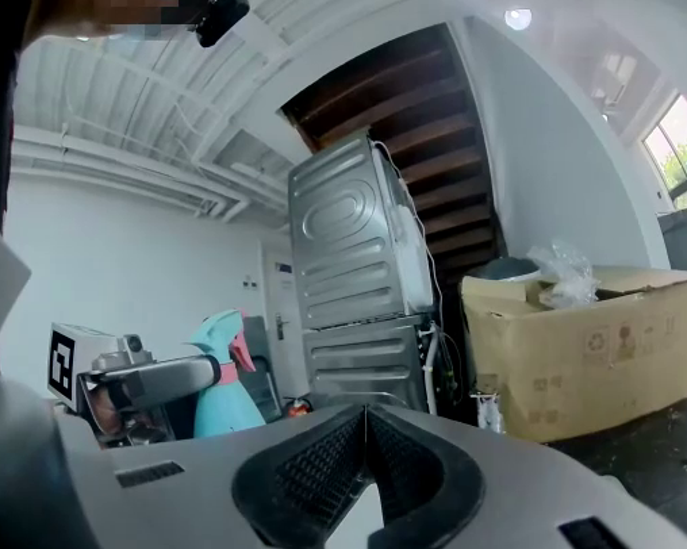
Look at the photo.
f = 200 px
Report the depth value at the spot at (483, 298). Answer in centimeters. Judging by eye, the spot at (483, 298) is 64 centimetres from the camera.
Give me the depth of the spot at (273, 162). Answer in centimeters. The z-distance from the camera to the spot at (273, 162) is 200 centimetres.
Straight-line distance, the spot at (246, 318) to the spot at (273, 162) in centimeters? Between the spot at (246, 318) and the spot at (273, 162), the distance is 159 centimetres.
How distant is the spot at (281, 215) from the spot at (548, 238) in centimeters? Measured in 3D, the distance from the spot at (548, 238) to the spot at (281, 215) is 287 centimetres.
